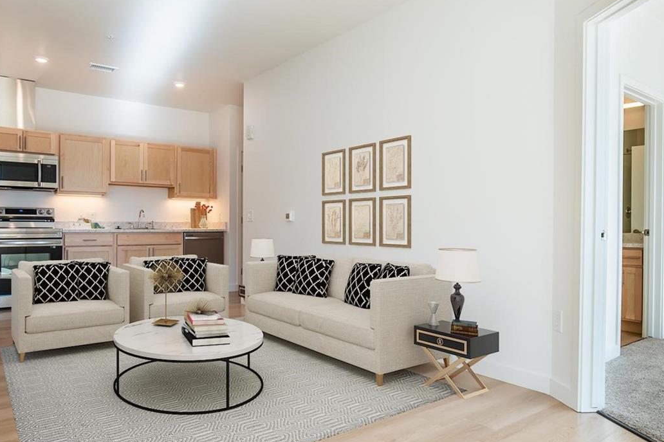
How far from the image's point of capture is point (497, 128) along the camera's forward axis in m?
3.65

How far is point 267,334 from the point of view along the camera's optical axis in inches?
185

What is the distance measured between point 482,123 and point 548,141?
547 millimetres

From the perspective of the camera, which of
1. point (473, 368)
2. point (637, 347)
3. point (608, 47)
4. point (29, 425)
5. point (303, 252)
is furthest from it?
point (303, 252)

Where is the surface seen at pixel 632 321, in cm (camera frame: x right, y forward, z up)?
(311, 531, -105)

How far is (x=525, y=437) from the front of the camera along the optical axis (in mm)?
2626

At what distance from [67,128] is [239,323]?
5092 millimetres

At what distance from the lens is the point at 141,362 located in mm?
3742

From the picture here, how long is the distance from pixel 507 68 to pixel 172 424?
322 centimetres

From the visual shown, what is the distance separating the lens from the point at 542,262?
3.38m

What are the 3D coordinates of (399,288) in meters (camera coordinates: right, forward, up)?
(0.46, 3.45, -0.47)

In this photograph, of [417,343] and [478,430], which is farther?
[417,343]

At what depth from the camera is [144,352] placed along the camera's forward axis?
2.80 meters

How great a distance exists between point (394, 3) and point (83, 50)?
3.37 meters

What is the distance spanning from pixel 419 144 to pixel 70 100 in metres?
5.48

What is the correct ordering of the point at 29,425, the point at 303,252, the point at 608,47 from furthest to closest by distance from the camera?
the point at 303,252 > the point at 608,47 > the point at 29,425

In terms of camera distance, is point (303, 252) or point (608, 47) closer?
point (608, 47)

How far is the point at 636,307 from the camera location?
5.19 metres

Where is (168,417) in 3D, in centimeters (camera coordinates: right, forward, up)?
(-94, 273, -113)

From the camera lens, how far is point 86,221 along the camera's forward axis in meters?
7.02

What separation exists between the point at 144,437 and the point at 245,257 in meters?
4.66

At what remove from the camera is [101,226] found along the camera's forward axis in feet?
23.4

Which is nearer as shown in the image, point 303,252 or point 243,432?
point 243,432
